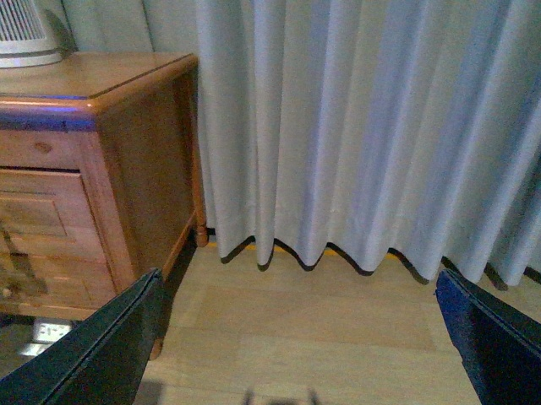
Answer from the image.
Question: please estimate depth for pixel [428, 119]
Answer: 26.8in

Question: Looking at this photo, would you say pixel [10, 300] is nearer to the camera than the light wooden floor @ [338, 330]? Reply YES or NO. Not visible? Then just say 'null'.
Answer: YES

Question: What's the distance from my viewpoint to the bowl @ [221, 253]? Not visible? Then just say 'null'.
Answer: null

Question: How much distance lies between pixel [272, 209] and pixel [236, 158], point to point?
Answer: 6.0in

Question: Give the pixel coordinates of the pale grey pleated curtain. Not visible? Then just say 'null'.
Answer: [355, 126]

